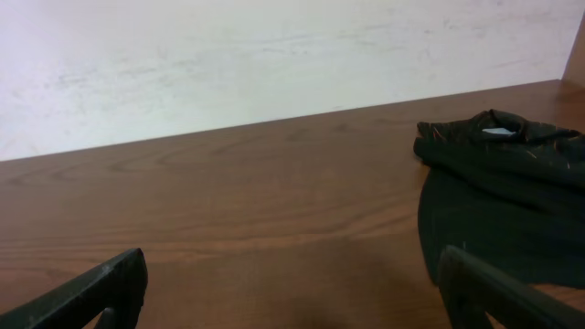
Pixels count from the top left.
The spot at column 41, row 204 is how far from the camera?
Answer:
0.465 m.
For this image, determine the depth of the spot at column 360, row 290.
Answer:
0.265 m.
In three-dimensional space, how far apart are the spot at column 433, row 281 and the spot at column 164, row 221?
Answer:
0.317 m.
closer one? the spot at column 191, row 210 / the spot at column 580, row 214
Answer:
The spot at column 580, row 214.
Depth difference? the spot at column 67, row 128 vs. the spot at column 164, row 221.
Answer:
0.230 m.
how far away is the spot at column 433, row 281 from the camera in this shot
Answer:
0.262 m.
